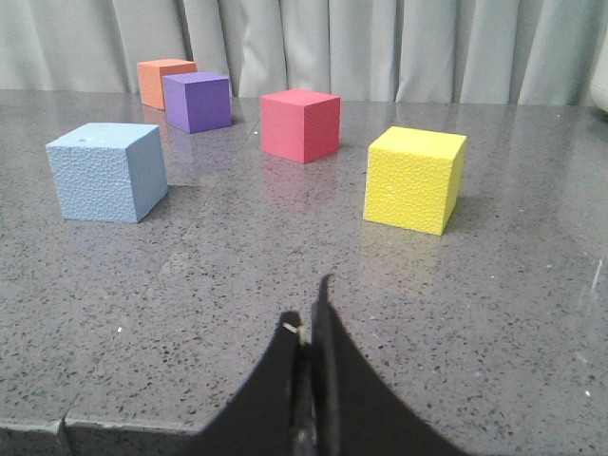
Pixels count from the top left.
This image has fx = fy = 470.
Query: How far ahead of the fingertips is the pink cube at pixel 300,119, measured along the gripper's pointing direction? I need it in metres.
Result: 0.369 metres
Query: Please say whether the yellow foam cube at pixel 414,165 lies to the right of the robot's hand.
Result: yes
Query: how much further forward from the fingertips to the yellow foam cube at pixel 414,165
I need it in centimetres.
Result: 22.4 centimetres
